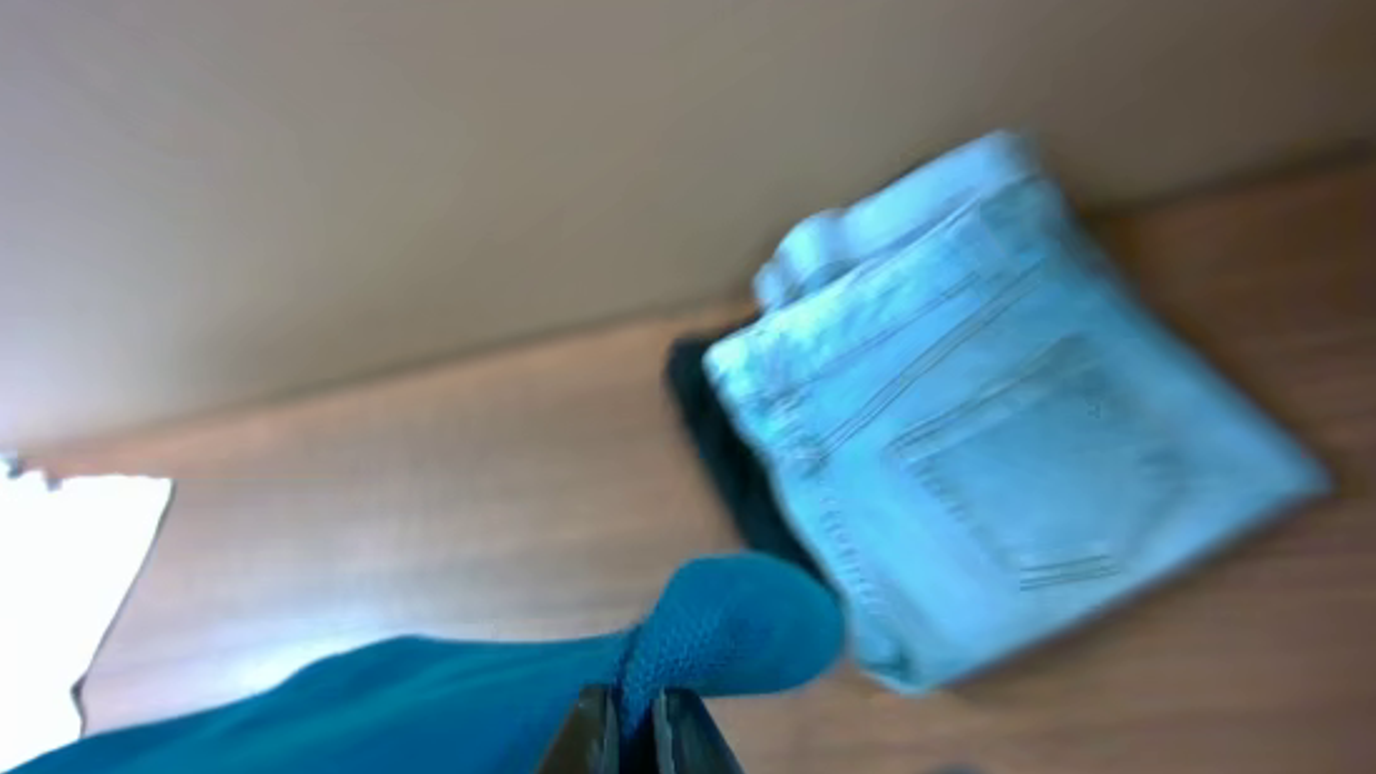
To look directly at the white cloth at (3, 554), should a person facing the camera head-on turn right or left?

Right.

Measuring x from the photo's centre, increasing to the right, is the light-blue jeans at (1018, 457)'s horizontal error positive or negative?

Positive.

